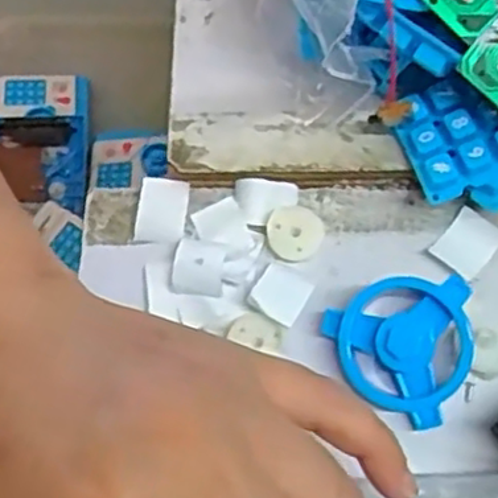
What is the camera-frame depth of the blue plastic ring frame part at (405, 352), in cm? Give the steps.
Edge pixels: (319, 332), (472, 332)
Actual size parallel to the image plane ~ 5.6 cm
Size in the image = 472 - 319 = 153 px
Focal length ~ 820 px
Depth = focal length * actual size / size in the image = 820 * 5.6 / 153 = 30.0 cm
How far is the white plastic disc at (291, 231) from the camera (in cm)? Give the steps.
Edge pixels: (264, 232), (326, 232)
Actual size parallel to the image plane ~ 2.5 cm
Size in the image = 326 - 264 = 62 px
Depth = focal length * actual size / size in the image = 820 * 2.5 / 62 = 33.1 cm
